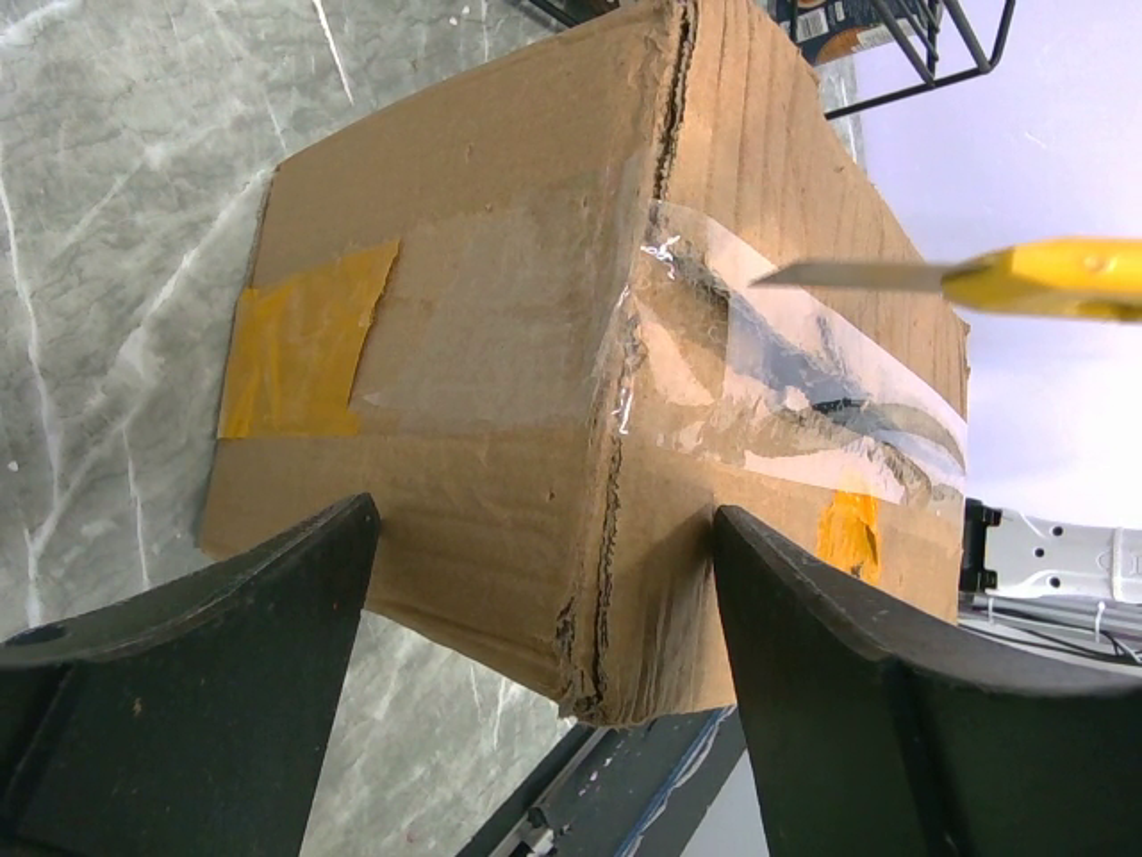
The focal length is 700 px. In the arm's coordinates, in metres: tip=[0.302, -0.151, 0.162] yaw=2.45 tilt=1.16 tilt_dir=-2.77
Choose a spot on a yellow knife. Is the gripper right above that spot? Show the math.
Yellow knife: pixel (1073, 277)
Where the gripper would land: (540, 515)
Error right in the image ≈ 0.007 m
Error up in the image ≈ 0.037 m
Image right, in the arm's axes = (cos(yaw), sin(yaw)) = (cos(2.45), sin(2.45)) = (-0.770, 0.638)
Image up, in the arm's axes = (-sin(yaw), cos(yaw)) = (-0.638, -0.770)
Move = error right × image right + error up × image up = 0.007 × (-0.770, 0.638) + 0.037 × (-0.638, -0.770) = (-0.029, -0.024) m
Target = tip + move = (0.302, -0.151) + (-0.029, -0.024) = (0.273, -0.175) m
Distance to move = √((-0.029)² + (-0.024)²) = 0.038 m
Lined up (within 0.02 m)? 0.038 ≥ 0.02, so no
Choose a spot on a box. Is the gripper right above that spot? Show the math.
Box: pixel (461, 236)
Where the gripper would land: (540, 515)
Error right in the image ≈ -0.009 m
Error up in the image ≈ 0.061 m
Image right, in the arm's axes = (cos(yaw), sin(yaw)) = (cos(2.45), sin(2.45)) = (-0.770, 0.638)
Image up, in the arm's axes = (-sin(yaw), cos(yaw)) = (-0.638, -0.770)
Move = error right × image right + error up × image up = -0.009 × (-0.770, 0.638) + 0.061 × (-0.638, -0.770) = (-0.032, -0.053) m
Target = tip + move = (0.302, -0.151) + (-0.032, -0.053) = (0.270, -0.204) m
Distance to move = √((-0.032)² + (-0.053)²) = 0.062 m
Lined up (within 0.02 m)? 0.062 ≥ 0.02, so no
